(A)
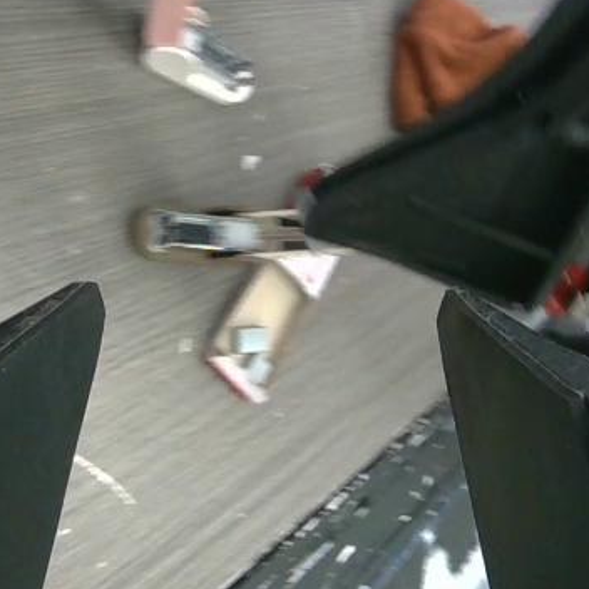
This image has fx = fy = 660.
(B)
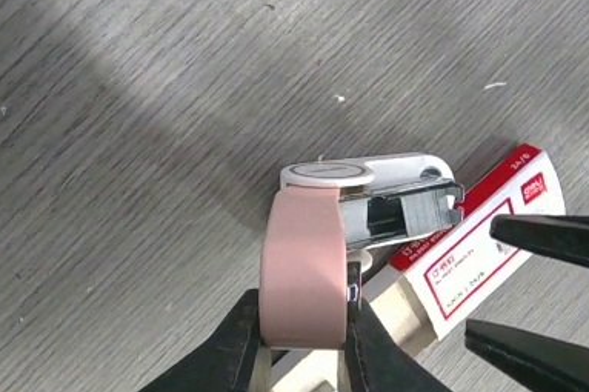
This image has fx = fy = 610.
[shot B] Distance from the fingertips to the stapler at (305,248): 0.04 metres.
